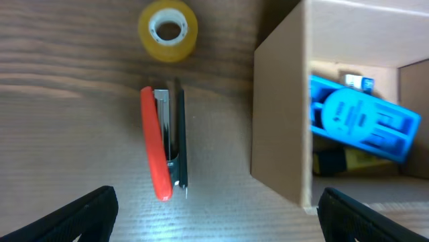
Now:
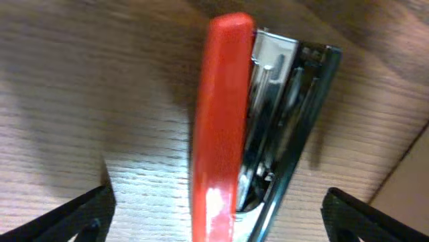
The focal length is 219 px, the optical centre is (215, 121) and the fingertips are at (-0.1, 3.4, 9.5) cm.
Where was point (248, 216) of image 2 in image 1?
[173, 161]
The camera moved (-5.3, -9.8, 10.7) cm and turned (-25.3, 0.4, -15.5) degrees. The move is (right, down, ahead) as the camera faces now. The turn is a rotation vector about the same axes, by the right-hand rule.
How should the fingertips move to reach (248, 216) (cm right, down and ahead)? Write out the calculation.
In image 1: (173, 161)
Lens distortion: small
With the camera's turn undone = (173, 161) rotated by (25.3, -0.4, 15.5) degrees = (174, 50)
Disparity in y = 50 - 216 = -166 px
Pixels from centre = 50 - 121 = -71 px
Depth = (focal length * move down - pixels from centre * move ahead) / disparity = (219 * (-9.8) - (-71) * 10.7) / (-166) = (-2146.2 - (-759.7)) / (-166) = -1386.5 / (-166) = 8.4 cm
Right of the camera = (x - centre x) * depth / focal length = (248 - 215) * 8.4 / 219 = 1.3 cm
Down from the camera = (y - centre y) * depth / focal length = (216 - 121) * 8.4 / 219 = 3.6 cm
Offset = (right, down, depth) - fingertips = (1.3, 3.6, 8.4) - (-0.1, 3.4, 9.5) = (1.4, 0.2, -1.1) cm
Would the fingertips close on that exact spot? yes
